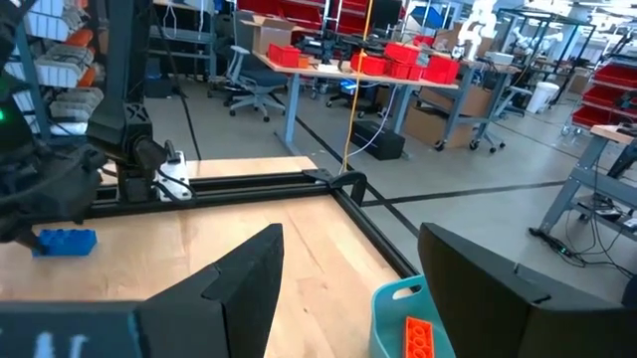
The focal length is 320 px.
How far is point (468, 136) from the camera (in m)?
3.73
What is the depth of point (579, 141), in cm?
475.4
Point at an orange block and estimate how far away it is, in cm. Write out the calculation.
Location: (419, 328)
Opposite edges: (404, 337), (432, 337)
Span in pixels = 432 − 404 = 28 px
Real span ≈ 3.3 cm
Depth = focal length × real span ÷ span in pixels = 320 × 3.3 ÷ 28 = 37.7 cm
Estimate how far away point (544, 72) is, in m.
4.83
